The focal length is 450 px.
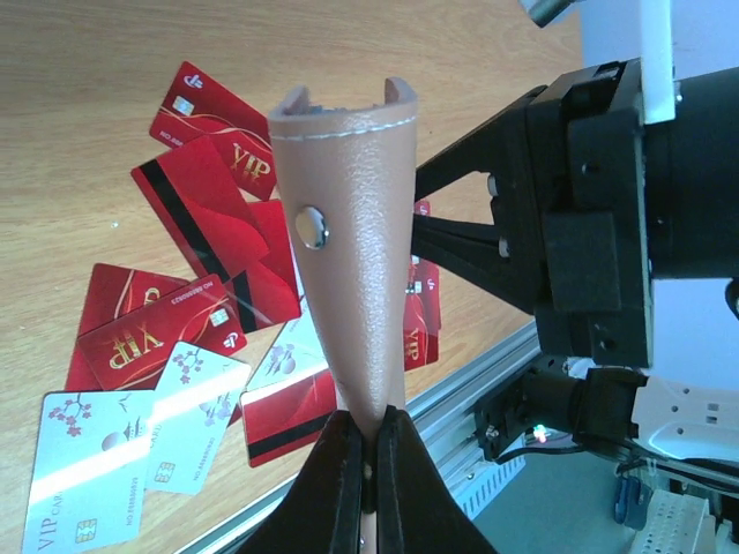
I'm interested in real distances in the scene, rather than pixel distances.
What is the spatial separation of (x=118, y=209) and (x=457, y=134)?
1.056 feet

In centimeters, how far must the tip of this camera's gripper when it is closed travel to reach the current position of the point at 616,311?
6.5

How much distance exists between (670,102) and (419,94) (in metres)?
0.333

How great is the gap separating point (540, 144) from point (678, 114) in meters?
0.032

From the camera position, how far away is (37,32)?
0.735 feet

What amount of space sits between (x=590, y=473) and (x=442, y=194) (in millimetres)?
526

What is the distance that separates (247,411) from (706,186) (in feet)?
0.917

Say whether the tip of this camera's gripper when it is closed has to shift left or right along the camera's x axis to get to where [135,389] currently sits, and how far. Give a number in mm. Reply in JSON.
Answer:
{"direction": "left", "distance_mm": 132}

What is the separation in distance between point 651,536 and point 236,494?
2.817 feet

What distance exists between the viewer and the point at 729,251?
0.355 feet

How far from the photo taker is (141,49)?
25.6cm

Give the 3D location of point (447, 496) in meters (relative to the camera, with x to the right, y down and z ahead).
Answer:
(0.011, 0.030, 0.061)

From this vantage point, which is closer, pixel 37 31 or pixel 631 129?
pixel 631 129

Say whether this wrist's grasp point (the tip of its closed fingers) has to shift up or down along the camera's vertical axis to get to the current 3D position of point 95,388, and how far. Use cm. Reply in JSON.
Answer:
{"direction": "down", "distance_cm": 2.9}

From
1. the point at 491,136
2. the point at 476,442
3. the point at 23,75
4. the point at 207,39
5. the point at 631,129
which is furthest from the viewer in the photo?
the point at 476,442

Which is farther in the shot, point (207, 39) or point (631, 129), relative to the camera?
point (207, 39)

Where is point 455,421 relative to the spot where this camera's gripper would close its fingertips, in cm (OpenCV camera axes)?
(9.1, 11.7, 36.4)

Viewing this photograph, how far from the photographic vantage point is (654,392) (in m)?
0.408

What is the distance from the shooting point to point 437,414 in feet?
1.448

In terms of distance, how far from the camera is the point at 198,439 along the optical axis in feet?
0.926

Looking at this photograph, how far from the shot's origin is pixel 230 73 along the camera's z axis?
0.955 feet

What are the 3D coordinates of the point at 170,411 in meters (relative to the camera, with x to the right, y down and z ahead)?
(-0.117, 0.083, 0.270)

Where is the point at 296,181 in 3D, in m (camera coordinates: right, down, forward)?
(-0.010, -0.013, 0.064)

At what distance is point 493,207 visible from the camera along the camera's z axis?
0.138m

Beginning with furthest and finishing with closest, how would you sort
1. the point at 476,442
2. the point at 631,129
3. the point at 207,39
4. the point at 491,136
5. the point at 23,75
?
the point at 476,442 > the point at 207,39 > the point at 23,75 > the point at 491,136 > the point at 631,129

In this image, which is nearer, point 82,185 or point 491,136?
point 491,136

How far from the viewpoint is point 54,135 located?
230 millimetres
